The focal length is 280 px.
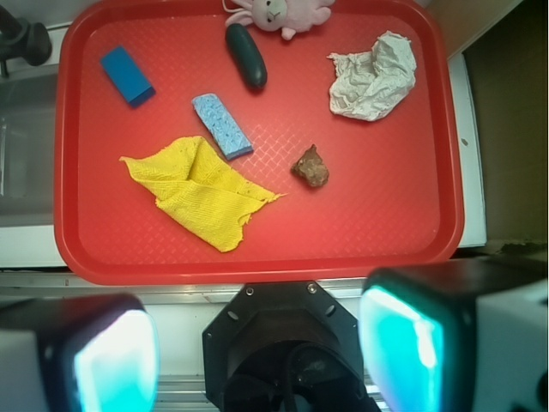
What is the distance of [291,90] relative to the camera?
28.8cm

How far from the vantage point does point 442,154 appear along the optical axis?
28.4 centimetres

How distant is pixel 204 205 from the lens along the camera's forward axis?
25.0 cm

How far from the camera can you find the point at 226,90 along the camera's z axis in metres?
0.287

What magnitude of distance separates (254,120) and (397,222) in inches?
6.99

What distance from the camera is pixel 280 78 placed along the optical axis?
28.9 centimetres

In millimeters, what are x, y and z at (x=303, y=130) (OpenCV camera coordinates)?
(43, -81, 285)

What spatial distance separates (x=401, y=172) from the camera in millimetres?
285

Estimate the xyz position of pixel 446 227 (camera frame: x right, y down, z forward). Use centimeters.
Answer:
(18.8, 1.7, 27.8)

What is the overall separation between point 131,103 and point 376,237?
0.920ft

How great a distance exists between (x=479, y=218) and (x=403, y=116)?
0.461ft

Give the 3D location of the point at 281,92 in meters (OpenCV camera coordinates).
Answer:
(0.022, -0.121, 0.288)

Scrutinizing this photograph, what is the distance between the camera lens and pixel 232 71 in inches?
11.36

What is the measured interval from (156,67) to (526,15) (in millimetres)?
360

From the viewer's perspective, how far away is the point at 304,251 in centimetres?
27.8

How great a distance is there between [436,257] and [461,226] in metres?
0.042

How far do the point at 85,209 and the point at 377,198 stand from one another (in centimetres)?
29.5

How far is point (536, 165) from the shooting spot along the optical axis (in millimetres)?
234
